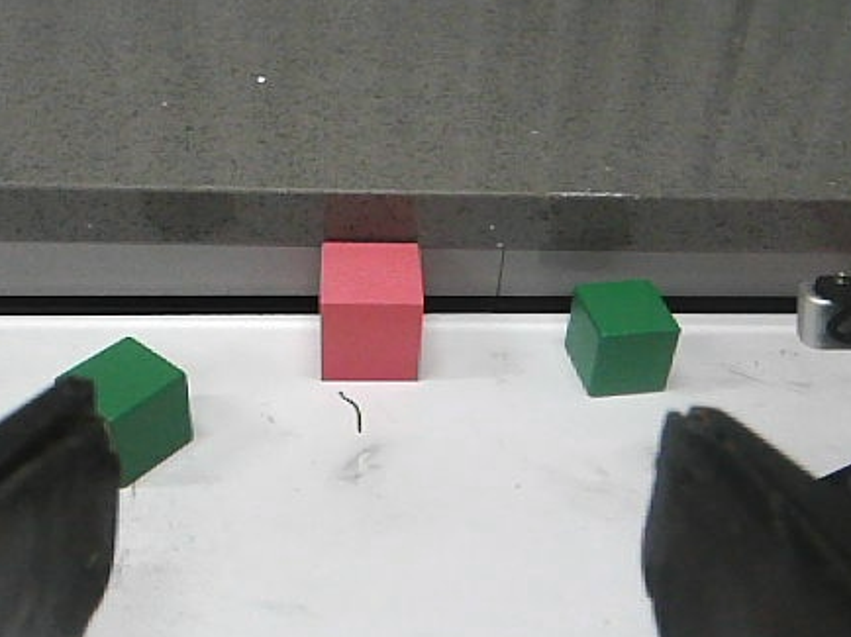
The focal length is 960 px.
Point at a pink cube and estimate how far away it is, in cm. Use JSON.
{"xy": [373, 281], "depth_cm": 55.9}
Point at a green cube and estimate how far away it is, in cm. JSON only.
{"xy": [622, 326], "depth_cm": 55.3}
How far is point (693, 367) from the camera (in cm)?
60.1
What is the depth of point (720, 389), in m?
0.585
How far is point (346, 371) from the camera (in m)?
0.571
